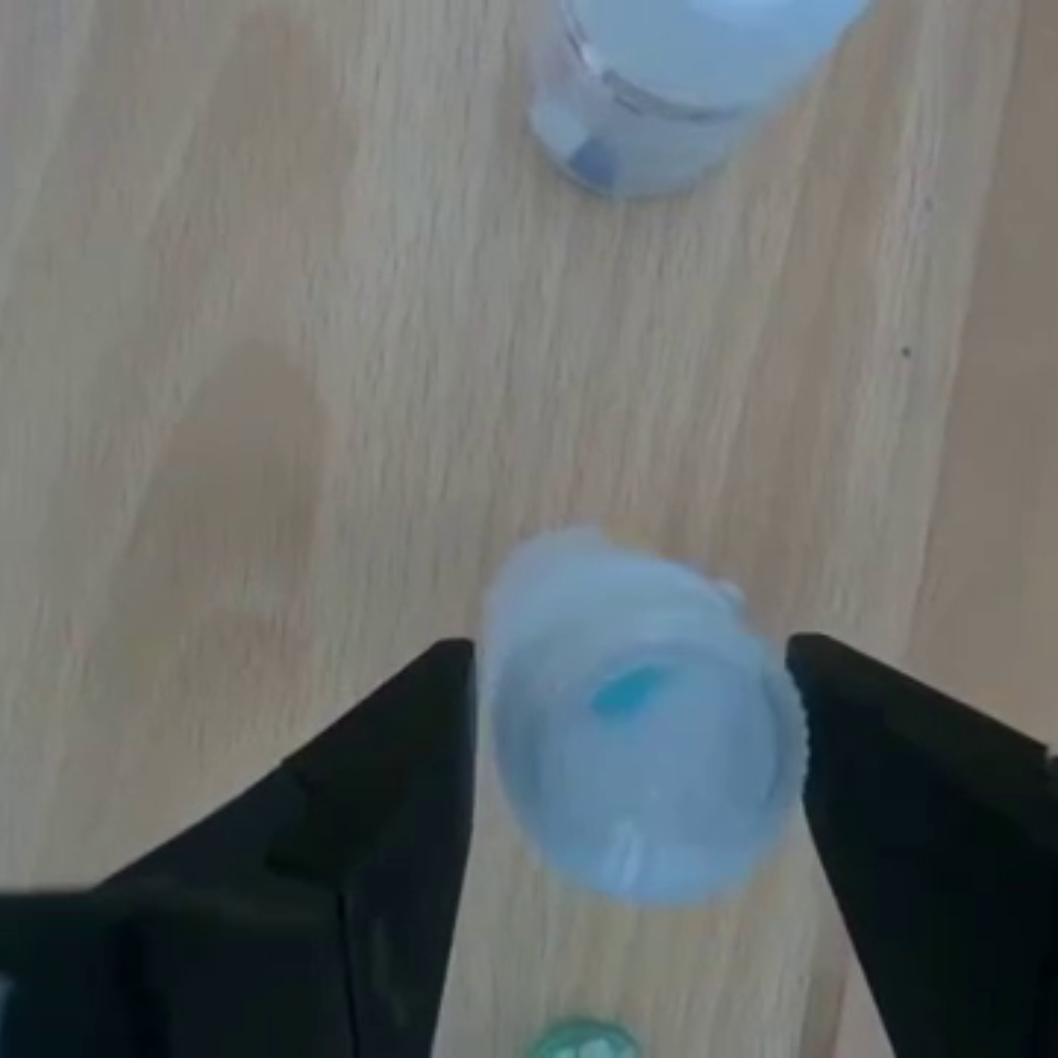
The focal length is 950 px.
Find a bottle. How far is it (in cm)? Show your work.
Location: (639, 695)
Opposite edges: (494, 751), (786, 673)
Span in pixels = sqrt((786 - 494)**2 + (751 - 673)**2) = 302 px
True span ~ 3.0 cm
Depth = focal length * true span / span in pixels = 950 * 3.0 / 302 = 9.4 cm
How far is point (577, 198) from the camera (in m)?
0.147
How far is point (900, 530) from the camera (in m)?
0.202
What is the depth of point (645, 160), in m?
0.129
